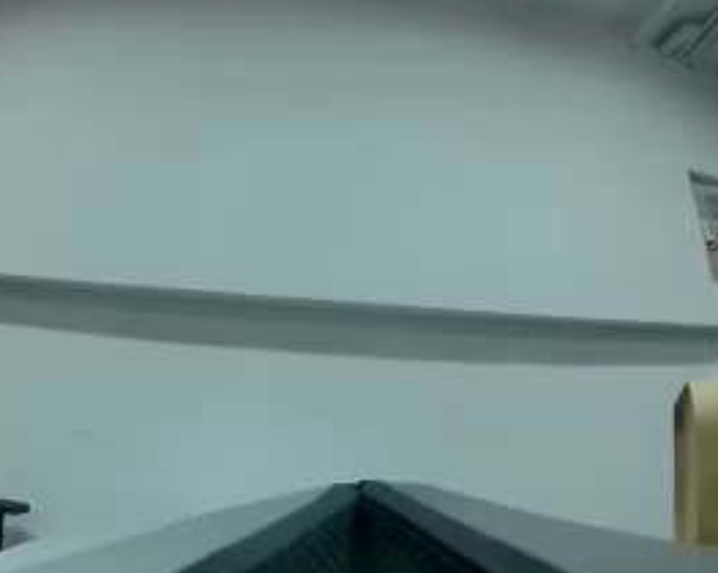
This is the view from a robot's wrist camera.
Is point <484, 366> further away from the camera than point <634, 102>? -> no
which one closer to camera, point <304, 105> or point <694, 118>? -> point <304, 105>
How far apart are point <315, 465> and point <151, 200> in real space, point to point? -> 1.09m
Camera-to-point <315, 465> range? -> 1.35m
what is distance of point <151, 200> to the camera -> 1.31m
